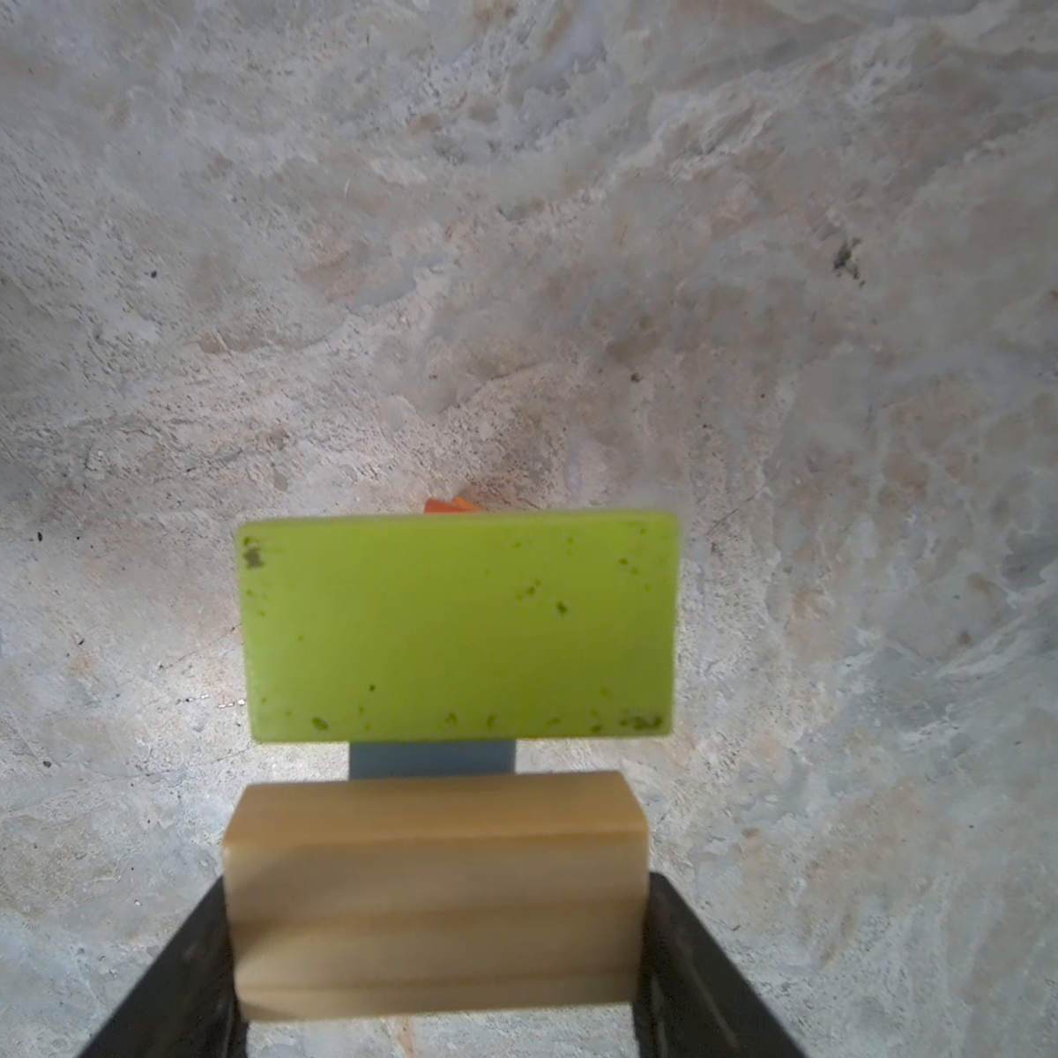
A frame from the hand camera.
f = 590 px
Query: open gripper how much for the lime block near (456, 627) (cm)? Reply in plain English.
Result: 2.9 cm or so.
Query: Camera-to-plain tan block near (438, 893) range (cm)? Reply in plain English.
Result: Maybe 8.2 cm.
